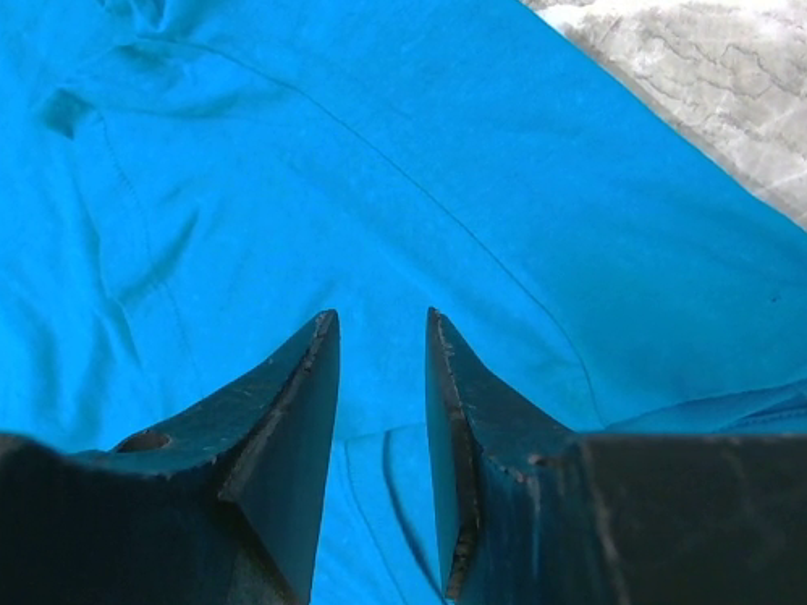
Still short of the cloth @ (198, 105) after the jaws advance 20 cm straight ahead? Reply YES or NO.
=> NO.
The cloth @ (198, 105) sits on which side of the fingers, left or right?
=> Left.
